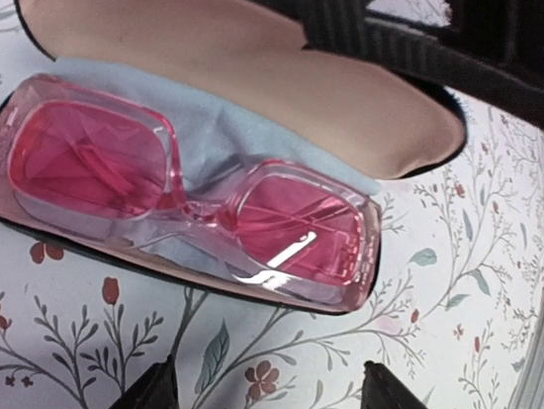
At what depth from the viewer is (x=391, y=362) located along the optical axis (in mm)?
148

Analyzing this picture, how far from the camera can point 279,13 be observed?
0.075m

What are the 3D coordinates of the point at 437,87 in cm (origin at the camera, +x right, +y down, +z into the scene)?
(5.0, -3.5, 8.9)

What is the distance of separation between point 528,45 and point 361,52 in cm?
4.7

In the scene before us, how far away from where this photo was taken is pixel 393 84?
0.308 ft

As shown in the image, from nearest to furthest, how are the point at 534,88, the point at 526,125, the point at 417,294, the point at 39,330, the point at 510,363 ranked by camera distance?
the point at 534,88 → the point at 39,330 → the point at 417,294 → the point at 510,363 → the point at 526,125

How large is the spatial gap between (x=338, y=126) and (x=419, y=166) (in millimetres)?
38

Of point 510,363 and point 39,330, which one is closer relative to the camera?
point 39,330

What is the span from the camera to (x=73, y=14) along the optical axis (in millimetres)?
83

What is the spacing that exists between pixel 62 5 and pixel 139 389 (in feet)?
0.376

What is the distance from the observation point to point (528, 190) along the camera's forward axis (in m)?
0.291

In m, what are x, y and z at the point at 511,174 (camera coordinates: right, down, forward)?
(0.239, -0.030, 0.277)

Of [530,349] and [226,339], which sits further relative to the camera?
[530,349]

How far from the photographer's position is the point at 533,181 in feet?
1.006

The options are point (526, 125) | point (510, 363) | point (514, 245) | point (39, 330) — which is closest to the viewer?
point (39, 330)

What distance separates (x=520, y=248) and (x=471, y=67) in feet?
0.845

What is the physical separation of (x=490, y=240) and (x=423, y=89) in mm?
187

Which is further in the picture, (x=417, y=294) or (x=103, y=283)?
(x=417, y=294)

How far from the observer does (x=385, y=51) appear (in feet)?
0.239

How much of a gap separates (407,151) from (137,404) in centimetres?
12.0

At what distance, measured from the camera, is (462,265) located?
194 millimetres

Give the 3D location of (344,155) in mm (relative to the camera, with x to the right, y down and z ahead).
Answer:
(29, -19, 133)

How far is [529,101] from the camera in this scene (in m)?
0.068
